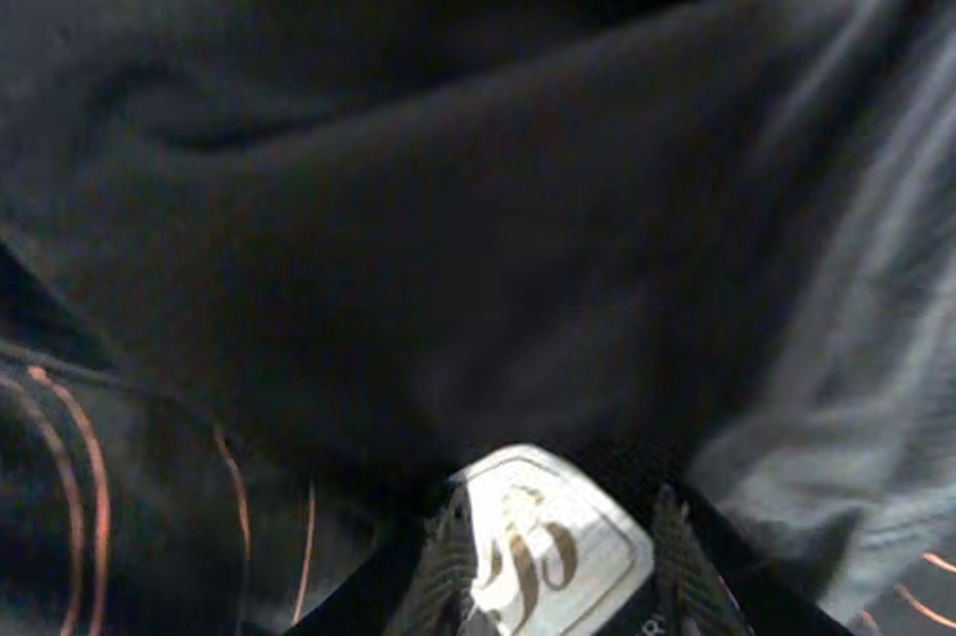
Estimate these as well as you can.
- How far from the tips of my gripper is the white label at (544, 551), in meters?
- about 0.007 meters
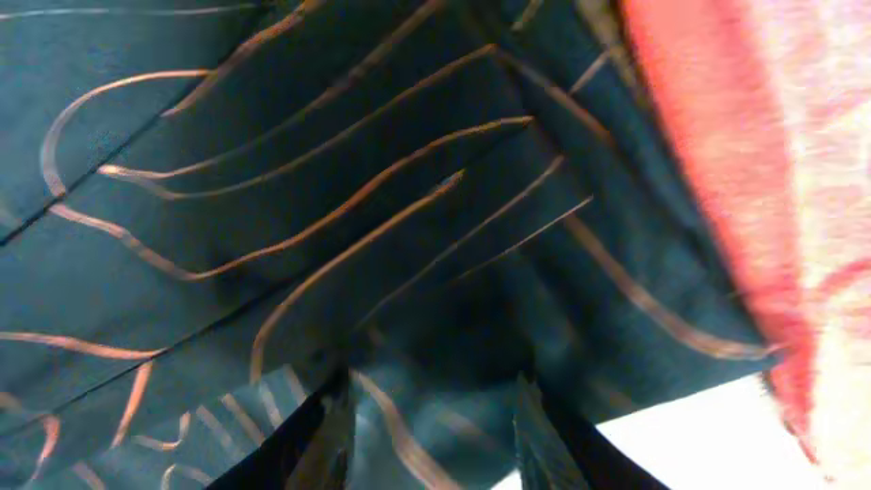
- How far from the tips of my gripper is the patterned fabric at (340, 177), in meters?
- about 0.051 meters
